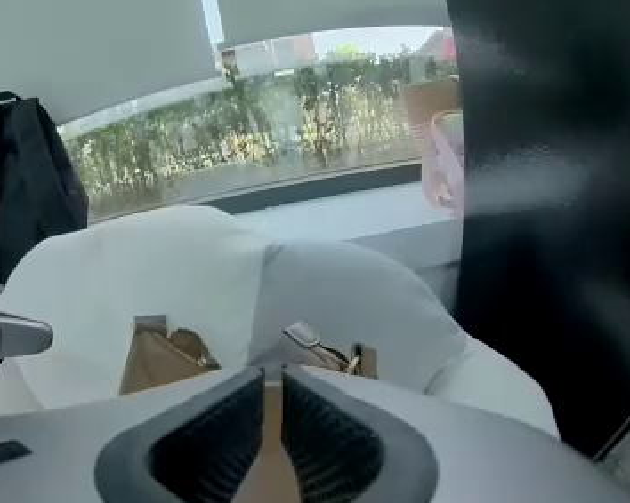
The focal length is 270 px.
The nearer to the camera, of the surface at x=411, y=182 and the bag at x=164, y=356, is the bag at x=164, y=356.
